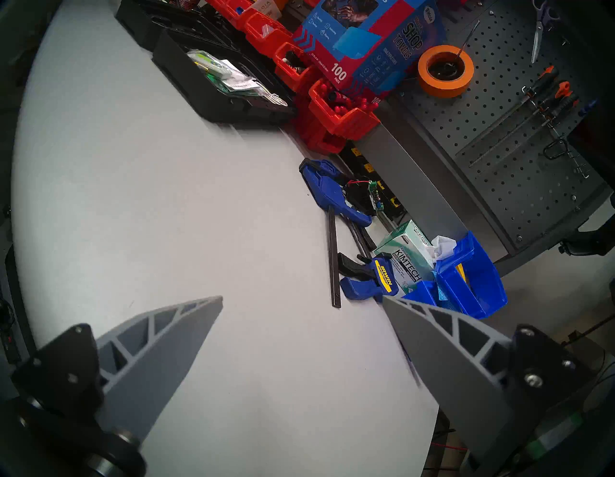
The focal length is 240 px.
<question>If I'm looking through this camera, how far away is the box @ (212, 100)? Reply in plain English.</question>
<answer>The box @ (212, 100) has a depth from the camera of 0.325 meters.</answer>
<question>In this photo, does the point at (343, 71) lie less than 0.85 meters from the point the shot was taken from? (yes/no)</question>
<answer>Yes</answer>
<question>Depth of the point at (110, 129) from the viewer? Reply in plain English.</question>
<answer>In this image, the depth of the point at (110, 129) is roughly 0.219 meters.</answer>
